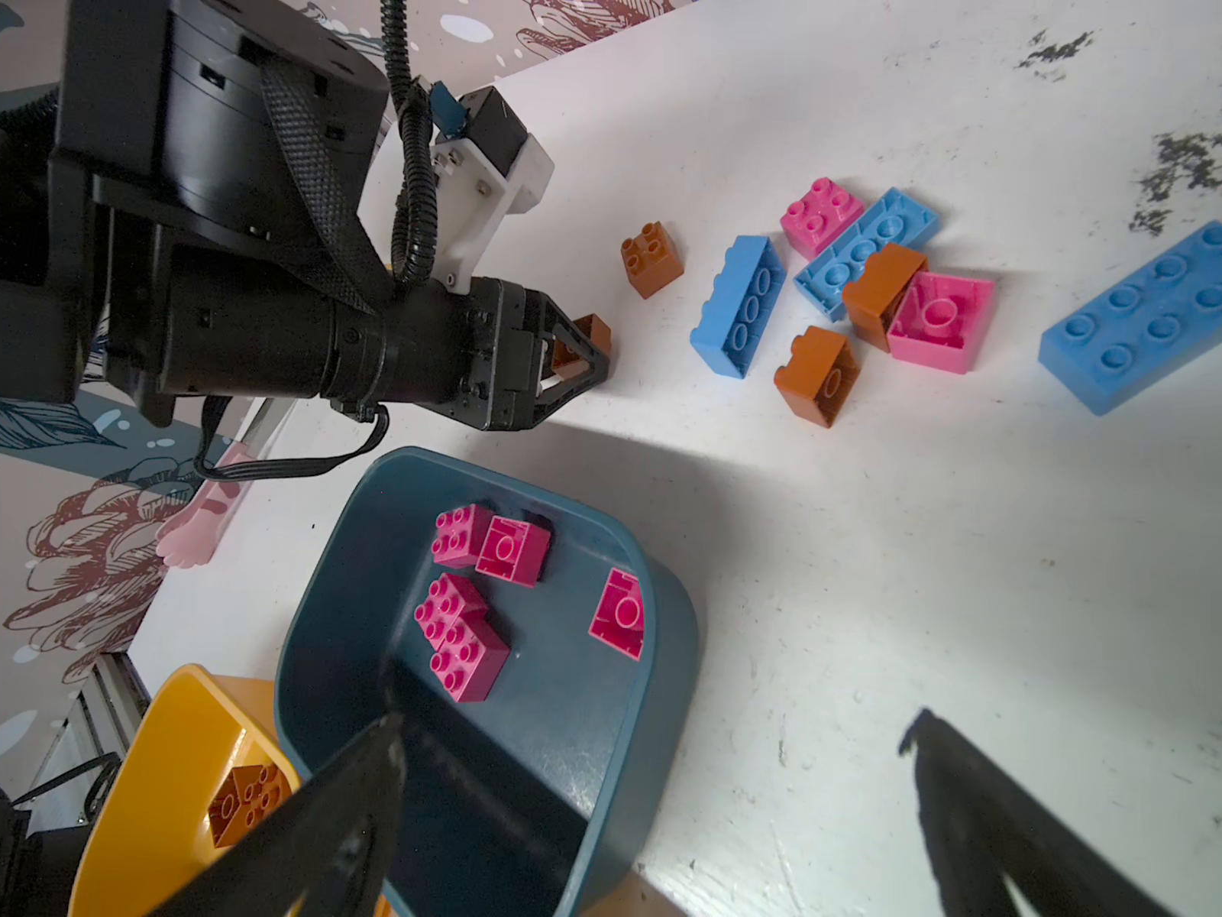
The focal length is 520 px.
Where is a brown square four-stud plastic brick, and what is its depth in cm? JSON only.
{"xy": [649, 253], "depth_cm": 32.3}
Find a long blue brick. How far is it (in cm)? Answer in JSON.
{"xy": [899, 221], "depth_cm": 25.5}
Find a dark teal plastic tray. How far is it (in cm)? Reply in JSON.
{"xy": [537, 772], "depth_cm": 26.3}
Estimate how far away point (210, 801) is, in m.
0.391
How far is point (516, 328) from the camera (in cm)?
24.0
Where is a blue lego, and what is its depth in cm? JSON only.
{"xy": [1220, 281], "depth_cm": 17.5}
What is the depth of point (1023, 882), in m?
0.066
